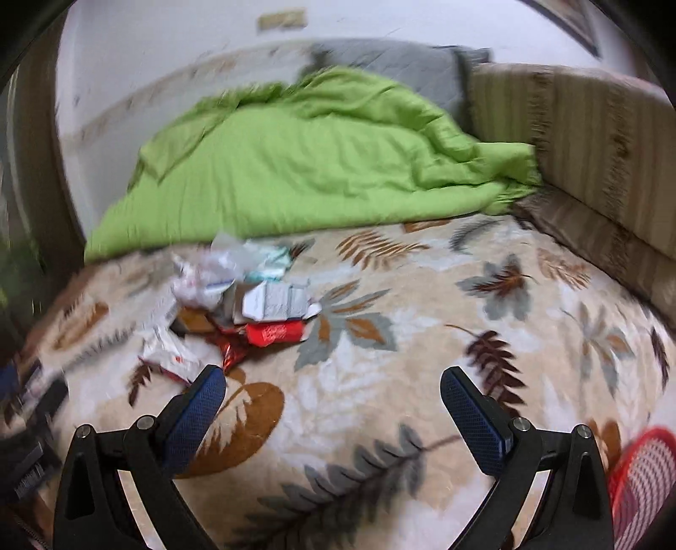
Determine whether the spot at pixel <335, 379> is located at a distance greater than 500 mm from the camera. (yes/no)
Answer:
No.
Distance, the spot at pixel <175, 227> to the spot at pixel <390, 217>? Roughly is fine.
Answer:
47 cm.
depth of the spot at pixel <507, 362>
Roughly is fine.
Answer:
21 cm.
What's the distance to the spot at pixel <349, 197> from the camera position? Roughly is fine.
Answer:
53 cm.
